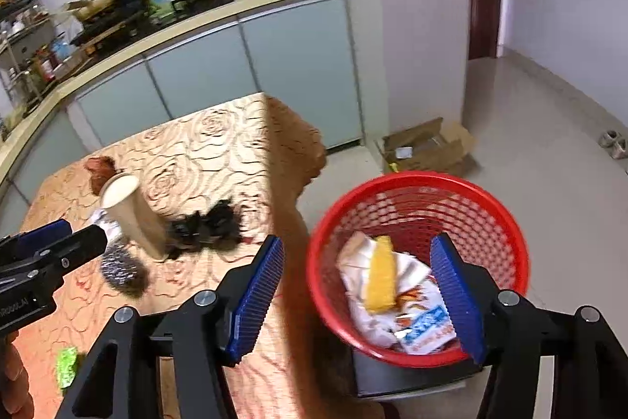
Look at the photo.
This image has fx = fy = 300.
the yellow sponge breadth (centimetres) = 3.0
depth reading for the dark stool (centimetres) = 31.9
the yellow sponge range from camera (centimetres) = 28.6
